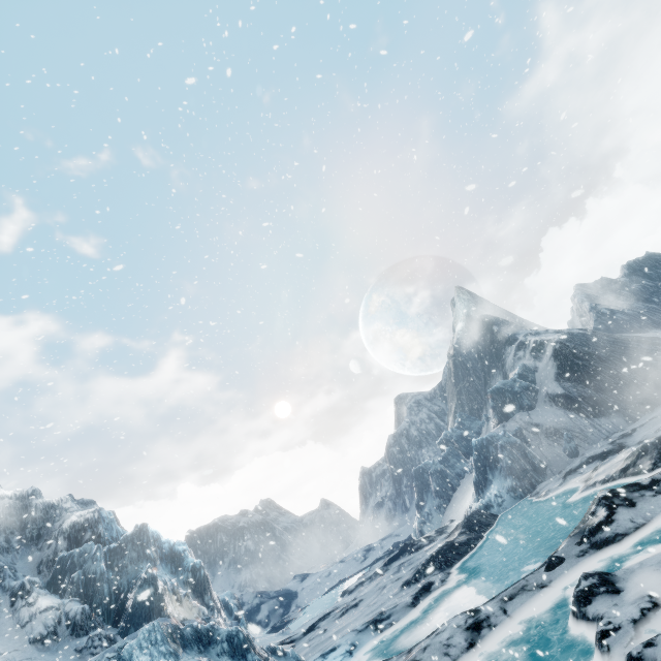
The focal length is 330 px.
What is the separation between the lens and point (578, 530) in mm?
11781

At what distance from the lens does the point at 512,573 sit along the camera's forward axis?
547 inches

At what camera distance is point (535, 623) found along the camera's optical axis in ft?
29.4

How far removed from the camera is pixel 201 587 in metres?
31.2

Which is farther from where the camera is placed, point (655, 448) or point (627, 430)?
point (627, 430)

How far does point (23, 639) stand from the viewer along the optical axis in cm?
2178

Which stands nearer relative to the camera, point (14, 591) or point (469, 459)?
point (14, 591)

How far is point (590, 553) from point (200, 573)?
34.2 m

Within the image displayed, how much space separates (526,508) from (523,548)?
33.4 feet

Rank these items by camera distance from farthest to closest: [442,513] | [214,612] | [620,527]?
[442,513] → [214,612] → [620,527]

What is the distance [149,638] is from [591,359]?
42.2 metres

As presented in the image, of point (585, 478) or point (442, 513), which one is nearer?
point (585, 478)

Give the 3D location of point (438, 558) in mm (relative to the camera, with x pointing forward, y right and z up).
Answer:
(20750, 6776, -14298)

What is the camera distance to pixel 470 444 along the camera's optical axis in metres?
48.1

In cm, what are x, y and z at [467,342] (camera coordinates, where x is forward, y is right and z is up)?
(6209, 2571, -223)

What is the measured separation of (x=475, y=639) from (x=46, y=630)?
96.1 feet

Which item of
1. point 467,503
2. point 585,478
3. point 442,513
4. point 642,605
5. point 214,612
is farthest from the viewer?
point 442,513

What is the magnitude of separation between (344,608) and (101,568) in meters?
20.9

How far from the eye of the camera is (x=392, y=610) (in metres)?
16.8

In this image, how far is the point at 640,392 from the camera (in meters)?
29.9

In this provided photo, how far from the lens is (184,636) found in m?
16.7

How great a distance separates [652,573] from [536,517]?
1533cm

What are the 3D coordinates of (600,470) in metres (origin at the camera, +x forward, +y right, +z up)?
(19.41, 15.86, -8.22)
